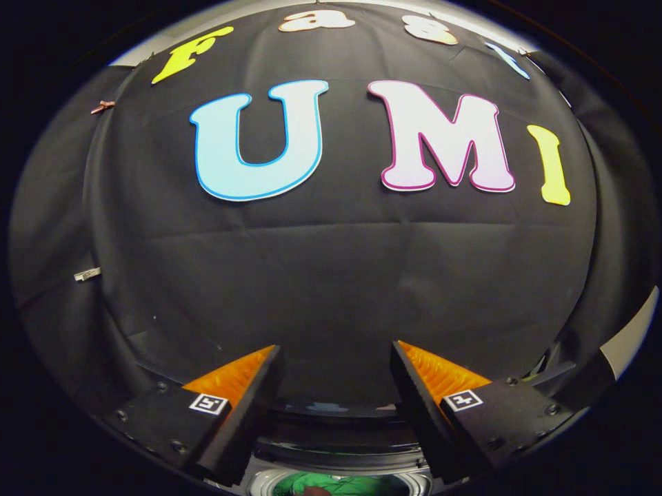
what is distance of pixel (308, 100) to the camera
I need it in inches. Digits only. 14.7
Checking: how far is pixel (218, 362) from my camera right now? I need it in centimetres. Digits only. 53.7
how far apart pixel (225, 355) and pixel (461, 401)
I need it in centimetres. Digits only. 65.2
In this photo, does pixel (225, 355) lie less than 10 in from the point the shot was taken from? no
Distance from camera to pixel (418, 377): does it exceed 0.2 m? no
